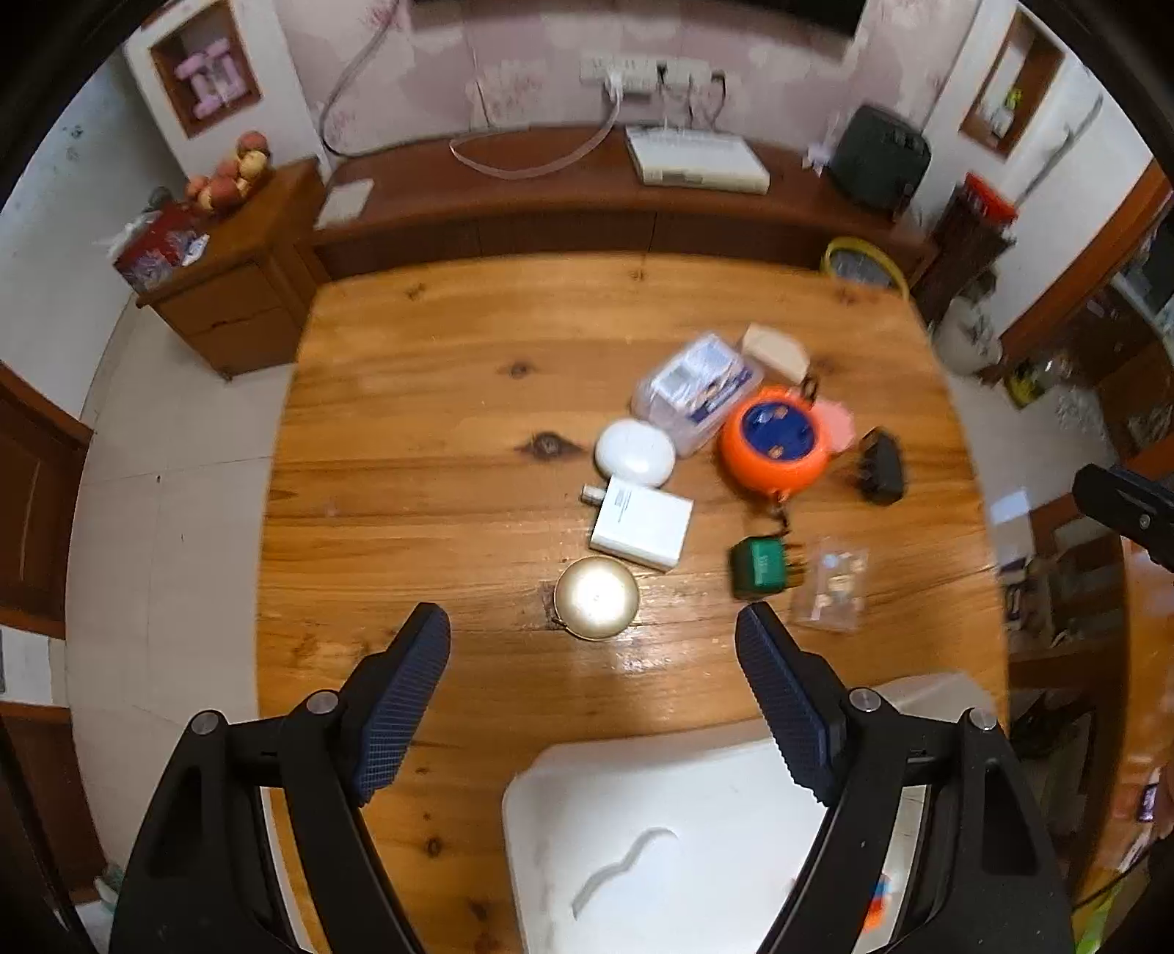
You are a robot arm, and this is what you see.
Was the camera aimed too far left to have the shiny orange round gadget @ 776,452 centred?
yes

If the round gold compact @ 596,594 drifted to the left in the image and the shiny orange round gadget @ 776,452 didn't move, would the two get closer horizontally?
no

